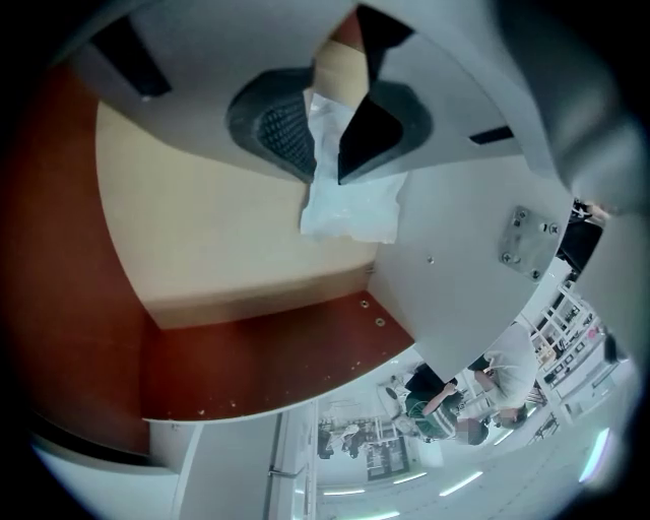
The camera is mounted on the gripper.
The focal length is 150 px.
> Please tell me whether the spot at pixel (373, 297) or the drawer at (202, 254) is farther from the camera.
the spot at pixel (373, 297)
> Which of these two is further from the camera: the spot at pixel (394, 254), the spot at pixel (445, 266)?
the spot at pixel (394, 254)
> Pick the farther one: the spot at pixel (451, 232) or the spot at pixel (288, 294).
the spot at pixel (288, 294)
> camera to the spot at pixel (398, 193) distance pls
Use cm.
roughly 14.5 centimetres
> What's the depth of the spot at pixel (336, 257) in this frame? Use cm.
roughly 16.8 centimetres
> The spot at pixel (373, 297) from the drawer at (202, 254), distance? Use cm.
roughly 20.4 centimetres
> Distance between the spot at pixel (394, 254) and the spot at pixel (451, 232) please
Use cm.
roughly 6.8 centimetres
